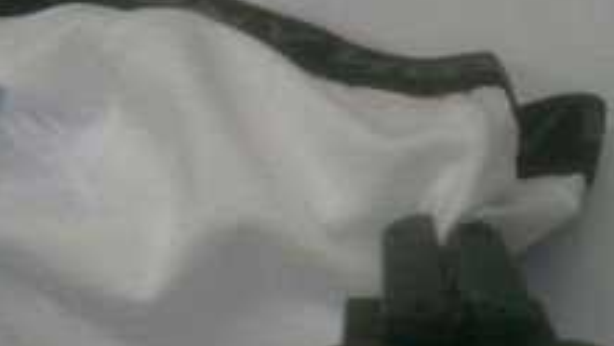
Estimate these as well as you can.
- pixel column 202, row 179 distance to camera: 12 cm
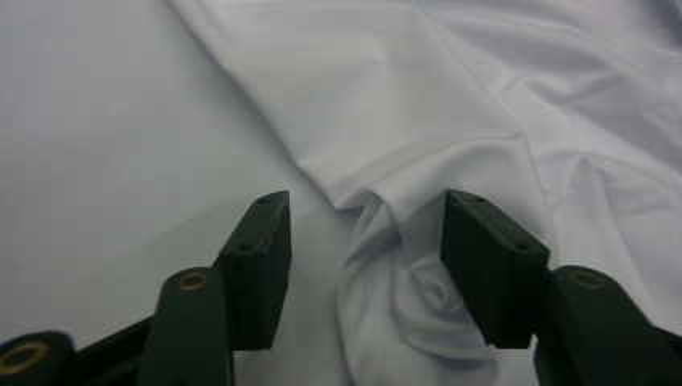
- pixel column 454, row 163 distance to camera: 12 cm
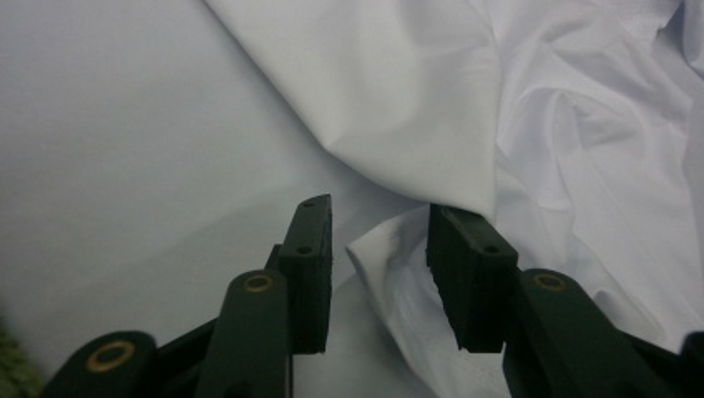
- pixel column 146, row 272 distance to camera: 11 cm
